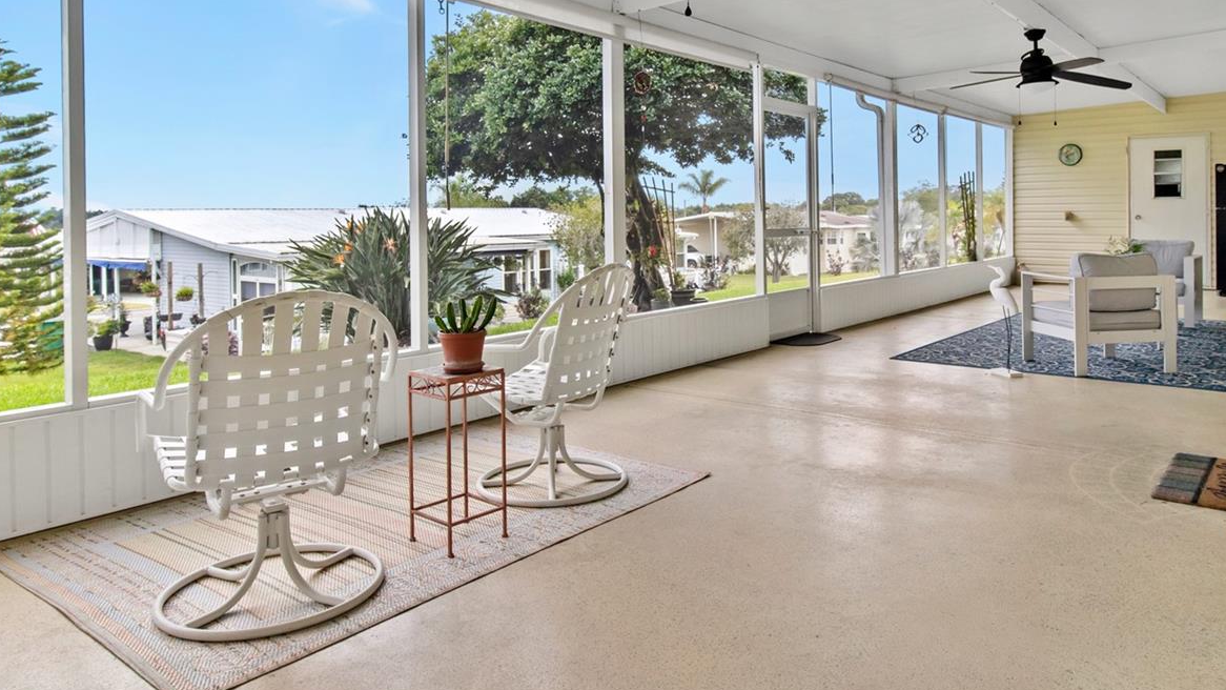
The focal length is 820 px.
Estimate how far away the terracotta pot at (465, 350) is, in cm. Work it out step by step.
Edges: (438, 341), (485, 341)
Actual size ≈ 17.3 cm
Size in the image = 485 - 438 = 47 px
Depth = focal length · actual size / size in the image = 820 · 17.3 / 47 = 301.8 cm
